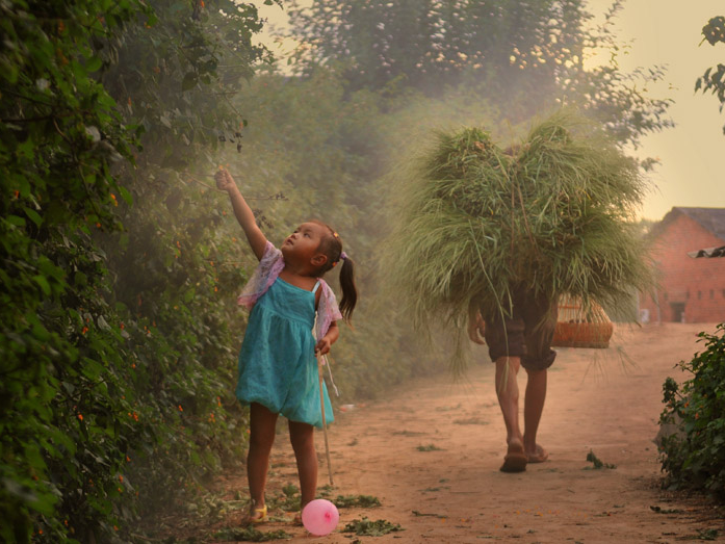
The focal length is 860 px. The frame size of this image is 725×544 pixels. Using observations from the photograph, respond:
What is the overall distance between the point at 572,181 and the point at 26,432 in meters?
4.84

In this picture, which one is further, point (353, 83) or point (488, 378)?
point (353, 83)

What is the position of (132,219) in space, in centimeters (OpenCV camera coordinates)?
(-120, -27, 450)

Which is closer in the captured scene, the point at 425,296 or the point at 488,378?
the point at 425,296

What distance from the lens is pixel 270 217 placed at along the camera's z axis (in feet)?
29.7

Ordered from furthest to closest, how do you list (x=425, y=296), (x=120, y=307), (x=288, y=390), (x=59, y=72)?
1. (x=425, y=296)
2. (x=288, y=390)
3. (x=120, y=307)
4. (x=59, y=72)

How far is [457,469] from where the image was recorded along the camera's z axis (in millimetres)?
6641

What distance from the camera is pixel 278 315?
4.58 metres

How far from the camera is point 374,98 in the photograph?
17.1m

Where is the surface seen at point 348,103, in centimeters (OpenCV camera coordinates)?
(-26, -324, 1649)

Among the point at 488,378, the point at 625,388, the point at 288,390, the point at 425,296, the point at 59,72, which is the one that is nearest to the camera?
the point at 59,72

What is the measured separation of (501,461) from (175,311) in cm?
328

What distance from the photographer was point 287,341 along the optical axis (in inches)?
180

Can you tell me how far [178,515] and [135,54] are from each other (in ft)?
8.45

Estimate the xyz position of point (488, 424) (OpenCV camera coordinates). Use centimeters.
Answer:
(149, 181, 1014)

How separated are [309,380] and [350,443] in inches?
163

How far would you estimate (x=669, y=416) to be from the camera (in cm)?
568

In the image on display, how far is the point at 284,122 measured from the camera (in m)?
13.4

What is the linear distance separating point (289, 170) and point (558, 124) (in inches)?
212

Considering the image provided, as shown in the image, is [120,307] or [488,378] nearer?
[120,307]

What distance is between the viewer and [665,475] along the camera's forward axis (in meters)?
5.93

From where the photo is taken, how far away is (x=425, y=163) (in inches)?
256

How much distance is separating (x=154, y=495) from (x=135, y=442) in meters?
1.47
